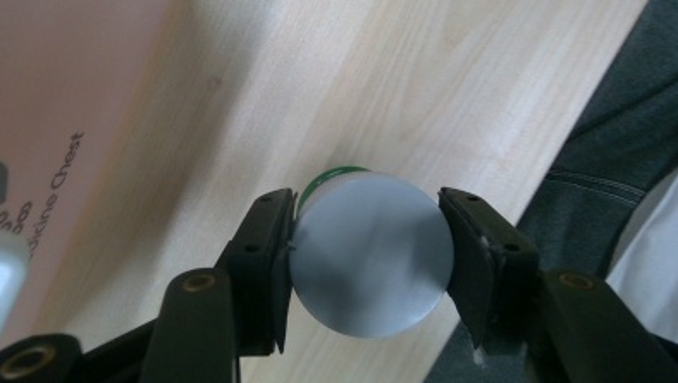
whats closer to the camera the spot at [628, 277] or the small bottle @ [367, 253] small bottle @ [367, 253]
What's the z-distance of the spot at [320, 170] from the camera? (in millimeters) 166
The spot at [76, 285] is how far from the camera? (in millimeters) 159
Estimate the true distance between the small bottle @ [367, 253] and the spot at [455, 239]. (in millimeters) 22
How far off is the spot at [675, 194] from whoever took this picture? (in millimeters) 236
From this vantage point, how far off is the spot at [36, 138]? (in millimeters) 97
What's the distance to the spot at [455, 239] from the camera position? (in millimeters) 92
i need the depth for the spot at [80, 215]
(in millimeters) 151
